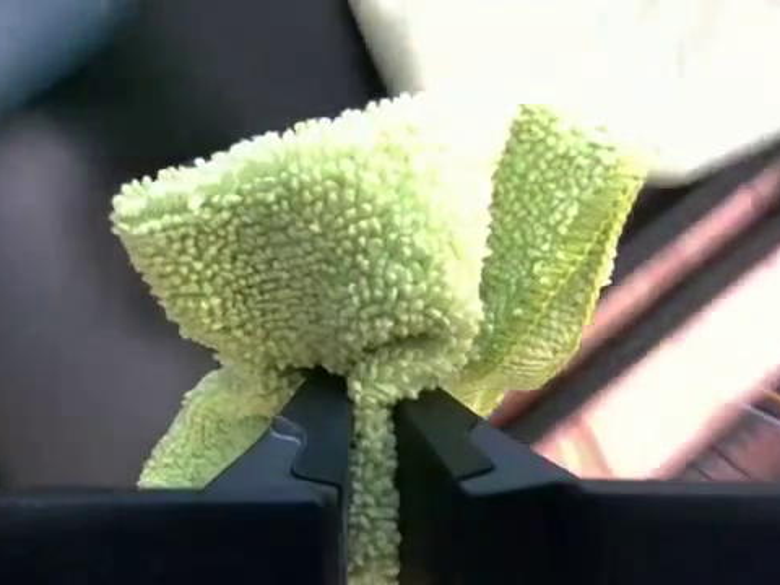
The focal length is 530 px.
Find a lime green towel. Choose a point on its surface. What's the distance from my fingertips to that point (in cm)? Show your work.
Where the fingertips would meet: pixel (372, 383), depth ~ 10.9 cm
Lime green towel: pixel (377, 246), depth ~ 8.4 cm
Ahead = object depth - fingertip depth = 8.4 - 10.9 = -2.5 cm
Right of the fingertips ~ -0.2 cm
Down from the fingertips ~ -2.6 cm
Total distance = sqrt(ahead**2 + right**2 + down**2) = sqrt((-2.5)**2 + (-0.2)**2 + (-2.6)**2) = 3.6 cm
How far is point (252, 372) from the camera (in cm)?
10.0
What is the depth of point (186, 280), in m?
0.093
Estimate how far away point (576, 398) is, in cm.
31.6
